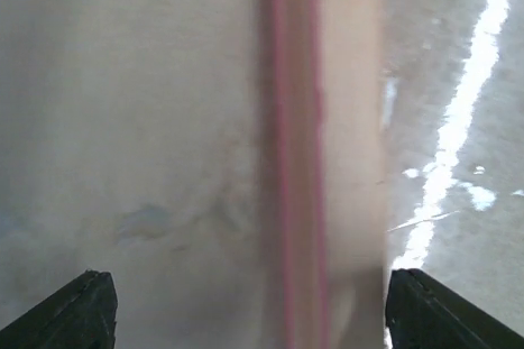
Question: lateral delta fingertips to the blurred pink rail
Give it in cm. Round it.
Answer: 1 centimeter to the right, approximately.

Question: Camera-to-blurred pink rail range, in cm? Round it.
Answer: 11 centimeters from the camera.

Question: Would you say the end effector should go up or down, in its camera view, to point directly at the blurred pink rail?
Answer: Nudge it up.

